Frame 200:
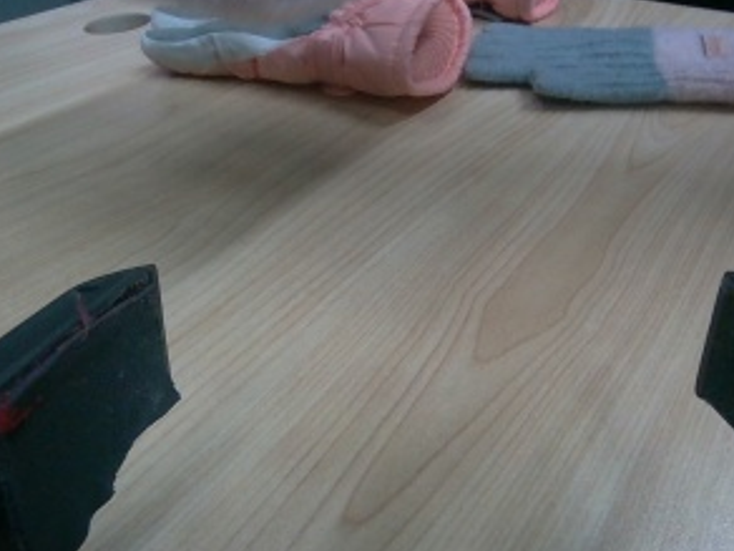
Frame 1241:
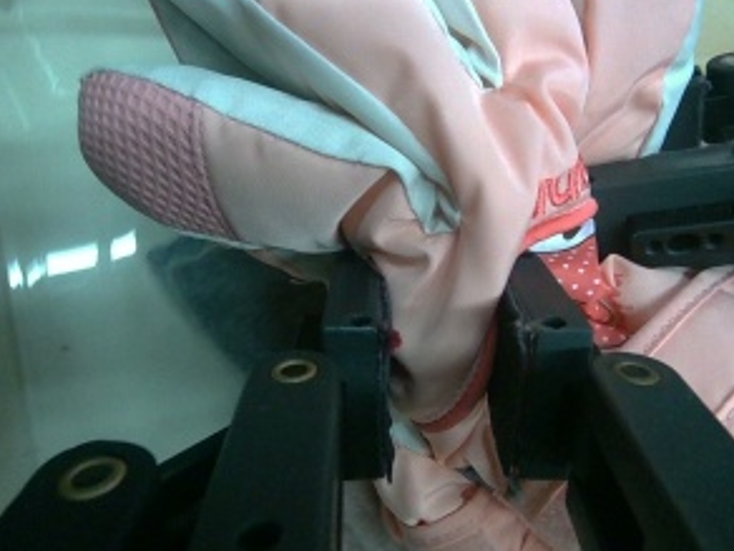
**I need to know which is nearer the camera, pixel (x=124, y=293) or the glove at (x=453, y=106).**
the glove at (x=453, y=106)

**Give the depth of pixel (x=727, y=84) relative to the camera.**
12.7 cm

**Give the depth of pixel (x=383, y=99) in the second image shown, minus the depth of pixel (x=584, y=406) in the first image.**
-6.7 cm

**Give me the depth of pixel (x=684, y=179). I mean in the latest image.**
8.6 cm

